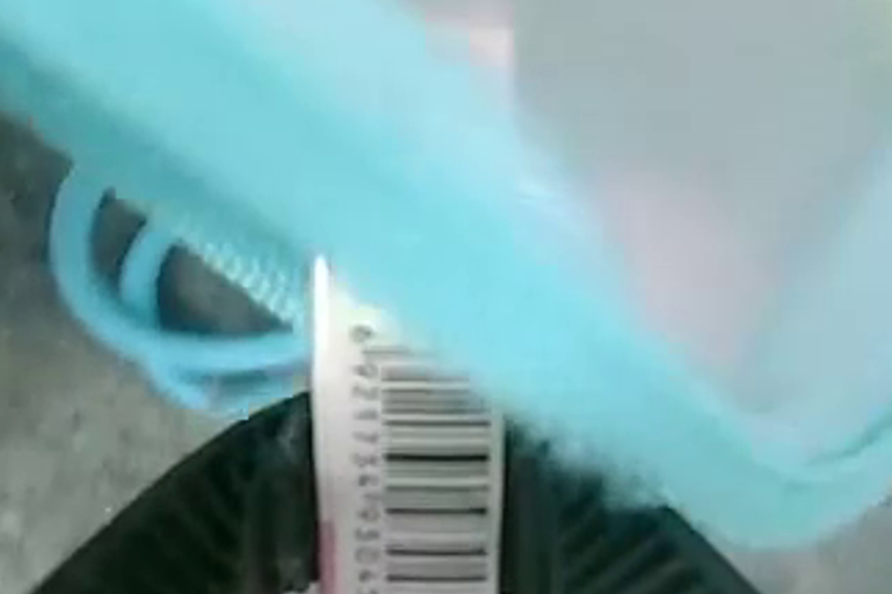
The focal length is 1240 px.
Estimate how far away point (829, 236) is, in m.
0.191
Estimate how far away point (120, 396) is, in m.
0.197
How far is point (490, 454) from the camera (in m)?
0.115
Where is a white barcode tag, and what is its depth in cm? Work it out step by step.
Pixel: (407, 545)
Edges: (316, 473), (503, 473)
Apparent size = 503 - 316 = 187 px
Actual size ≈ 1.8 cm
Depth = focal length × actual size / apparent size = 1240 × 1.8 / 187 = 11.9 cm
